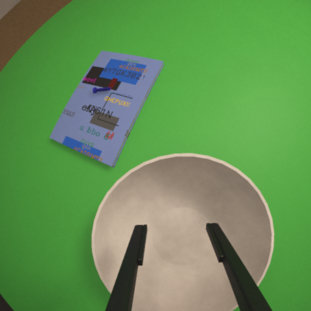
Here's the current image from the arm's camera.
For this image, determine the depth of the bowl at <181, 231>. 0.205 meters
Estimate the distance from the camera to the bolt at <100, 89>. 0.254 meters
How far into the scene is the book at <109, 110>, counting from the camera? 0.250 meters
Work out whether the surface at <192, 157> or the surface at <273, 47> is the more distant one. The surface at <273, 47>
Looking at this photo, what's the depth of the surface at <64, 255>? 0.217 meters
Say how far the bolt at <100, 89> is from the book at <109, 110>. 0.038 meters
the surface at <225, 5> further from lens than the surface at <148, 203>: Yes
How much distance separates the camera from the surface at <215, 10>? 0.297 meters
